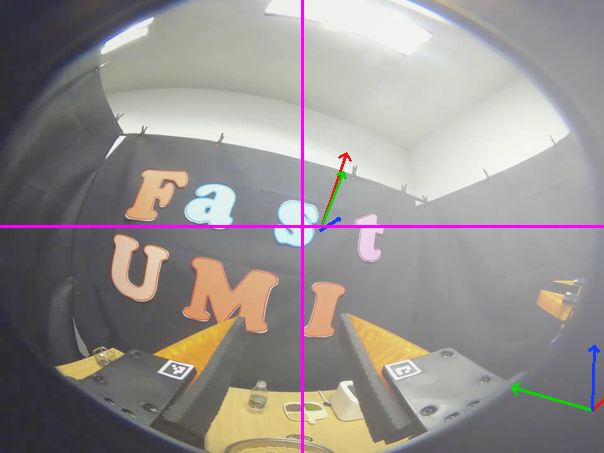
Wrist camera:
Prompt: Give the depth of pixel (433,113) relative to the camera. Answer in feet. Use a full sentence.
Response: The depth at pixel (433,113) is 5 feet.

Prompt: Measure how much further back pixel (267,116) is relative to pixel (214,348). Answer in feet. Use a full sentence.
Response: From the camera, pixel (267,116) is more distant than pixel (214,348) by 5 feet.

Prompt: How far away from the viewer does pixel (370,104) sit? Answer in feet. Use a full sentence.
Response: Pixel (370,104) is at a depth of 5 feet.

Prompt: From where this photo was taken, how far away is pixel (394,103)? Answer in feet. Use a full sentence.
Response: The camera's distance to pixel (394,103) comes out to 5 feet.

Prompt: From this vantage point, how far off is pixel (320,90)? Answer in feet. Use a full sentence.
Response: The range from the camera to pixel (320,90) is 5 feet.

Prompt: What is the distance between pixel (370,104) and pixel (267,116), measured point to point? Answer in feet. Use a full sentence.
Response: Pixel (370,104) and pixel (267,116) sit about 4 feet from each other.

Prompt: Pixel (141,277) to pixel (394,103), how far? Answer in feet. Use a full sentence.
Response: The direct distance between pixel (141,277) and pixel (394,103) works out to 8 feet.

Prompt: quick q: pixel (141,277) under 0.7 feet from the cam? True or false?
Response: False.

